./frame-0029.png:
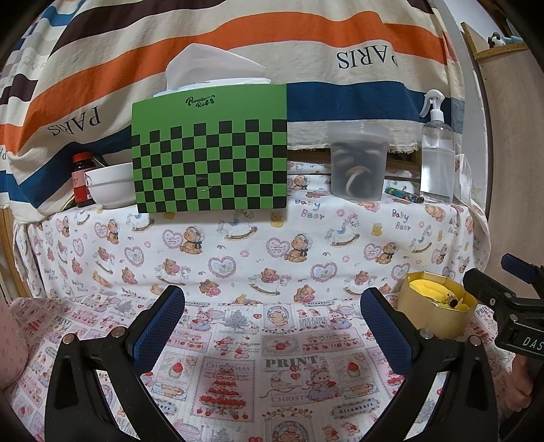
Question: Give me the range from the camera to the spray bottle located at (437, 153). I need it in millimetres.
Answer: Roughly 260 mm

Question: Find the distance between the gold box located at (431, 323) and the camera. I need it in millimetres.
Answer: Roughly 167 mm

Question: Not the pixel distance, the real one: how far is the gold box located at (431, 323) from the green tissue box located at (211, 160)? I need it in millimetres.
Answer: Roughly 304 mm

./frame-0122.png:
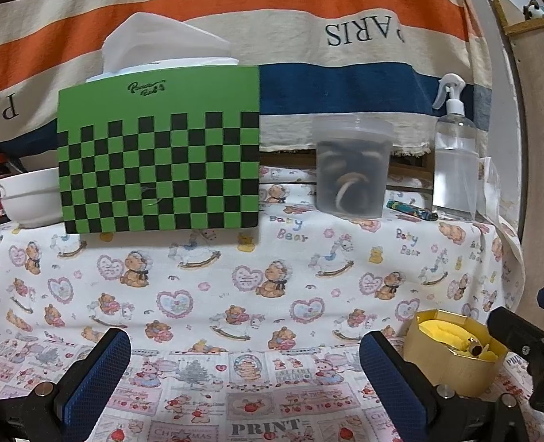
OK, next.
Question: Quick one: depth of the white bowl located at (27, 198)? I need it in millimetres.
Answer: Roughly 186 mm

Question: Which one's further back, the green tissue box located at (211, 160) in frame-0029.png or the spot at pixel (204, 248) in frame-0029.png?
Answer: The spot at pixel (204, 248) in frame-0029.png

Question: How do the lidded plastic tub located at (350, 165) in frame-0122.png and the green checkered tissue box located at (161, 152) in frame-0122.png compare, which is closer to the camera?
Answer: The green checkered tissue box

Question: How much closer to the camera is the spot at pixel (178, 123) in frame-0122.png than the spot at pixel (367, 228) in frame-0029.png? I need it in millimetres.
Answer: 59 mm

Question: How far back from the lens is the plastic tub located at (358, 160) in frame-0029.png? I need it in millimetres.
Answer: Roughly 241 mm

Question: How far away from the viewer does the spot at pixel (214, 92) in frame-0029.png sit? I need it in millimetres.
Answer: Roughly 170 mm

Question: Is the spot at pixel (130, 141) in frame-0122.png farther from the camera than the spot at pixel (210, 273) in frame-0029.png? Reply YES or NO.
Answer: NO

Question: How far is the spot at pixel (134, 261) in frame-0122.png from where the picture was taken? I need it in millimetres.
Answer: Roughly 225 mm

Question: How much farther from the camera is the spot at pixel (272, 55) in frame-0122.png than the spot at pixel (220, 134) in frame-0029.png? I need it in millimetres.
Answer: 97 mm

